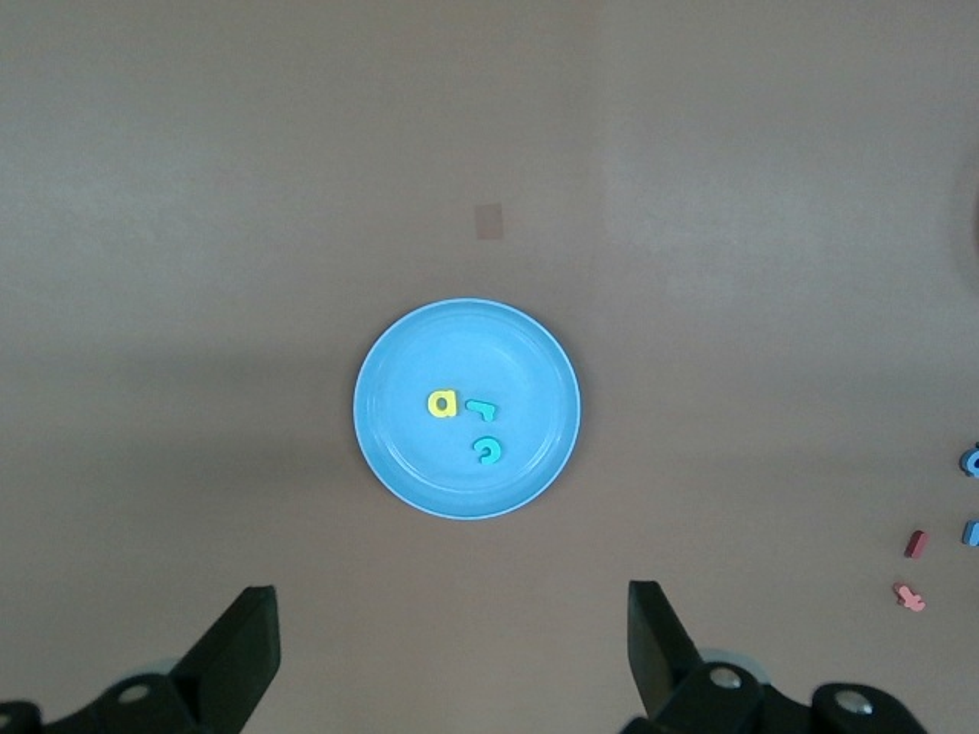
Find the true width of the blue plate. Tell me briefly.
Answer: In reality, the blue plate is 199 mm wide.
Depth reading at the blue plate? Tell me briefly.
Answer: From the lens, the blue plate is about 537 mm away.
